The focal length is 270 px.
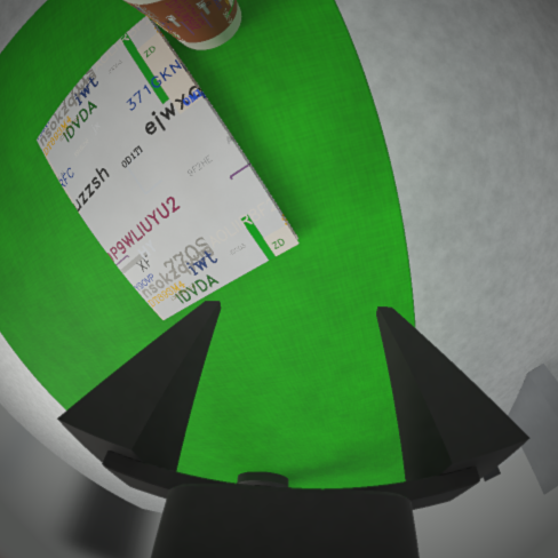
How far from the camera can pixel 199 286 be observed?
18.8 cm

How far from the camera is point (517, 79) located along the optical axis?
506 millimetres

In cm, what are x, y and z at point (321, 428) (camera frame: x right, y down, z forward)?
(5.0, 18.0, 29.2)

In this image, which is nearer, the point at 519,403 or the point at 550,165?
the point at 550,165

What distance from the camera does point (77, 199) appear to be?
0.157 metres

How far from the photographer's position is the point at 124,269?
7.23 inches

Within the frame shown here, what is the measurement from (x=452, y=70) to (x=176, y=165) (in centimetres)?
92.5

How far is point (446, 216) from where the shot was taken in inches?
31.17

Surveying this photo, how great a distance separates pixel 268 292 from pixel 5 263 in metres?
0.306

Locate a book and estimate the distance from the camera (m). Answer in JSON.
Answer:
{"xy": [161, 175], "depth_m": 0.150}

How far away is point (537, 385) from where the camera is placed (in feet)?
3.667

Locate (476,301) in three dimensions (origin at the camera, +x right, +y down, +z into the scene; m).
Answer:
(0.844, 0.107, 0.956)

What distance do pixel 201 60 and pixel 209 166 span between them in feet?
0.230

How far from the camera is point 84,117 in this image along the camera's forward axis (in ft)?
0.421

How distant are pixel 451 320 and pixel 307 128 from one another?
3.804 ft

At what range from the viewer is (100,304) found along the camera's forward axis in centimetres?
21.4

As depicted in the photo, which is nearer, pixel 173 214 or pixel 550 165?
pixel 173 214

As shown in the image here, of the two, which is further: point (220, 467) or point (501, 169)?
point (501, 169)
